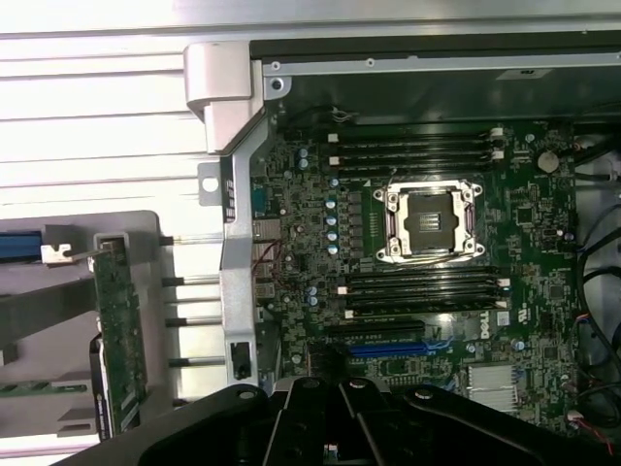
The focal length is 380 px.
what is distance of point (146, 299) to the camera
Report lengths in mm. Just the number.
Answer: 359
Please estimate how far point (461, 197) lies from point (294, 249). Report lengths in mm. Just the number.
Answer: 160
How far into the scene is point (321, 117), counting from the camera? Report lengths in mm. Just the number.
Answer: 316
Which of the two, point (561, 57) or point (461, 197), is further from the camera?
Answer: point (461, 197)
How far off is point (294, 249) from whoever took this picture? Report lengths in mm. Just the number.
Answer: 349
Would you say point (511, 69) sits under 86 mm away from the camera?
Answer: nope
So how far is point (511, 69) from point (412, 160)? Report lengths in mm. Just the number.
Answer: 143
